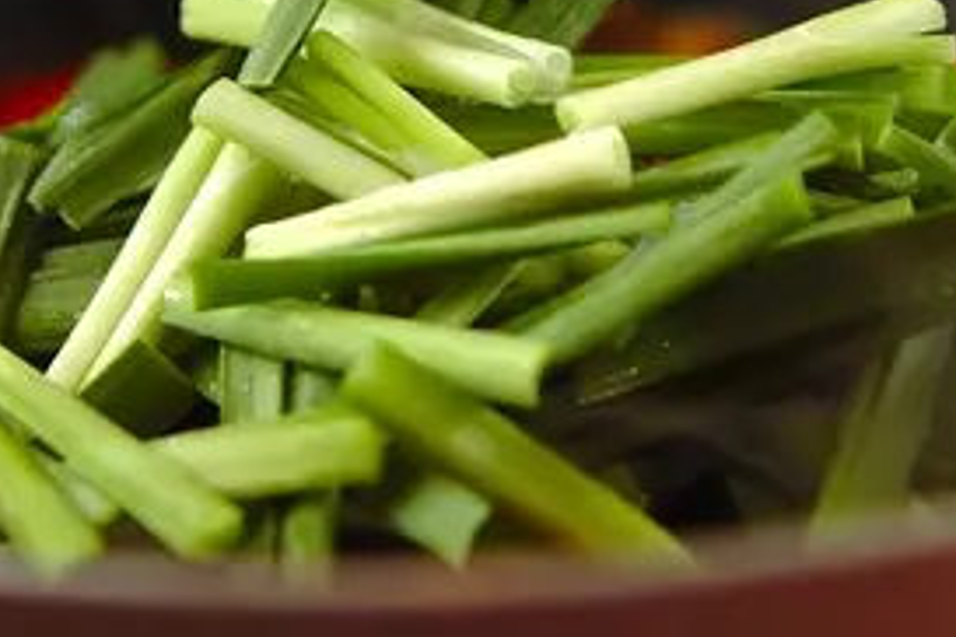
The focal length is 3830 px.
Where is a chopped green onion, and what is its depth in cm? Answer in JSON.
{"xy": [414, 257], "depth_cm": 34.8}
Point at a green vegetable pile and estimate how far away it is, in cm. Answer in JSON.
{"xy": [509, 246], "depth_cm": 34.9}
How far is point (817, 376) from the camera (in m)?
0.35
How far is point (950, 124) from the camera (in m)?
0.36
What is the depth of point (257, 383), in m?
0.34
